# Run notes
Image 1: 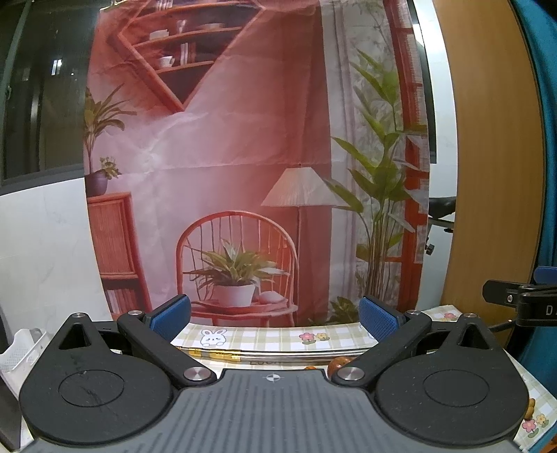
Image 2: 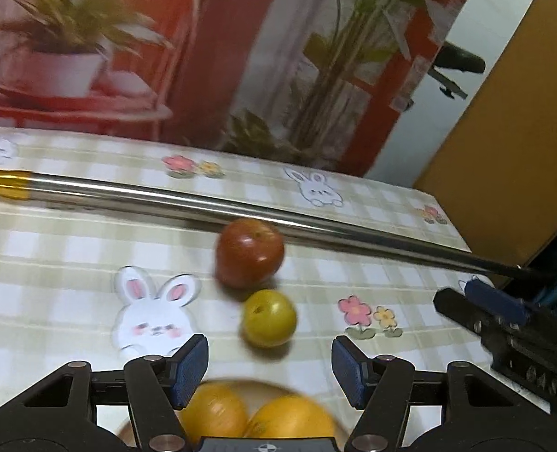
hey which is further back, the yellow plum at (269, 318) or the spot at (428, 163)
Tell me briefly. The spot at (428, 163), I'd say.
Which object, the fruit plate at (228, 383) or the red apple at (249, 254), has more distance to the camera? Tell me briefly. That would be the red apple.
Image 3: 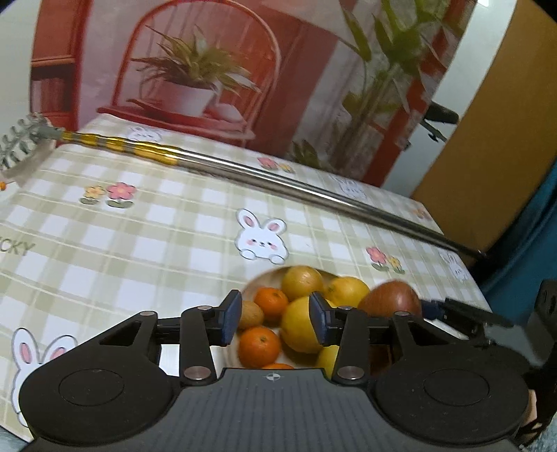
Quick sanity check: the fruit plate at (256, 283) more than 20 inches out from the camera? no
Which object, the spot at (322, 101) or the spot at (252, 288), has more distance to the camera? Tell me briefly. My answer is the spot at (322, 101).
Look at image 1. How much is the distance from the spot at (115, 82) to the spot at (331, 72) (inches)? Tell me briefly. 29.4 inches
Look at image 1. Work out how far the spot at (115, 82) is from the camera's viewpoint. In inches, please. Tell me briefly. Approximately 26.6 inches.
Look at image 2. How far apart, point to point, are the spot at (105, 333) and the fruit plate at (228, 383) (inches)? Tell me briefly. Best guess: 4.1 inches.
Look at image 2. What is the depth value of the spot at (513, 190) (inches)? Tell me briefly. It's about 22.7 inches away.
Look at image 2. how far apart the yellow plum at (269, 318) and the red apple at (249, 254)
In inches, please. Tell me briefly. About 2.3 inches.
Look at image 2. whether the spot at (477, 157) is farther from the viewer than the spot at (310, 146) no
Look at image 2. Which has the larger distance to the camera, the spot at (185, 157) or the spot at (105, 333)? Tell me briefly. The spot at (185, 157) is the more distant one.
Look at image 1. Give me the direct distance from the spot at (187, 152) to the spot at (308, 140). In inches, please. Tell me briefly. Just about 14.9 inches.
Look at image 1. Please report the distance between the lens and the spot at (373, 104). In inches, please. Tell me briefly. Roughly 29.3 inches from the viewpoint.
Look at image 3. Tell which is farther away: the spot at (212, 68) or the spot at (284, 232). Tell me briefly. The spot at (212, 68), I'd say.
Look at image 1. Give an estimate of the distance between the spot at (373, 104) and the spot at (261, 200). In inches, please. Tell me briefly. Close to 19.6 inches.
